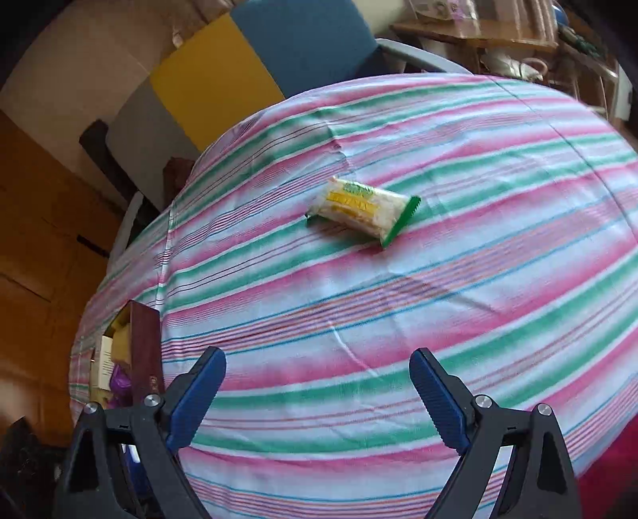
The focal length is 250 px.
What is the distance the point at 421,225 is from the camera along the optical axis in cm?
21.3

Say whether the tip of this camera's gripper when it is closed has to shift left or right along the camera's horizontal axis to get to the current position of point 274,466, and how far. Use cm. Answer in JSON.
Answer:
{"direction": "left", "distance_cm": 4.0}

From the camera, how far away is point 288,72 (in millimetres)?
584

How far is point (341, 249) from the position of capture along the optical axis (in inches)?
9.49

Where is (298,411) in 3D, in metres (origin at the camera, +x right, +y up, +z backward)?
(-0.016, -0.113, -0.189)

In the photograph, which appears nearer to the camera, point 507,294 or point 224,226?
point 507,294

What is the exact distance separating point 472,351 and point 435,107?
0.334 metres

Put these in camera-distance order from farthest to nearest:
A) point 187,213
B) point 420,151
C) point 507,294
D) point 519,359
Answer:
1. point 187,213
2. point 420,151
3. point 507,294
4. point 519,359

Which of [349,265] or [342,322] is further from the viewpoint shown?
[349,265]

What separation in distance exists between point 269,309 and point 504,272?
0.226 meters

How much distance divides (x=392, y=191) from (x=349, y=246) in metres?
0.079

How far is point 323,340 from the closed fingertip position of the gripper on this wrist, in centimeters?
8.2

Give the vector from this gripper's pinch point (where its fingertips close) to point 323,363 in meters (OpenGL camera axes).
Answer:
(0.005, -0.035, -0.070)

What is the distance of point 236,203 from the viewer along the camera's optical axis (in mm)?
344

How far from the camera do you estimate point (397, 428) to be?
0.497 feet

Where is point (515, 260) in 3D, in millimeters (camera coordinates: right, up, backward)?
(172, 17, -161)

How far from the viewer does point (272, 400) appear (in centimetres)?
20.1

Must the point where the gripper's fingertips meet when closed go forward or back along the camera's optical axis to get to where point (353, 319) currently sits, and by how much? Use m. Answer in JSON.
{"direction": "forward", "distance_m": 0.077}

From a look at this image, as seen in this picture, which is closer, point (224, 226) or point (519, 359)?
point (519, 359)

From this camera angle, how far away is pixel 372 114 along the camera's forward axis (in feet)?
0.980

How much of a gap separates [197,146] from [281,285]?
0.831 m

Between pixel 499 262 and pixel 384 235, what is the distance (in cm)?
10.9

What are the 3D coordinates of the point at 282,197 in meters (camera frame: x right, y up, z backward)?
(-0.046, 0.108, -0.310)

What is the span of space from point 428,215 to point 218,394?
281 millimetres

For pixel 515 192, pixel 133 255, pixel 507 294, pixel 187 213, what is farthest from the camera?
pixel 133 255

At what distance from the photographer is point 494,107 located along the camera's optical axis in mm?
225

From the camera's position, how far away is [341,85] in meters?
0.312
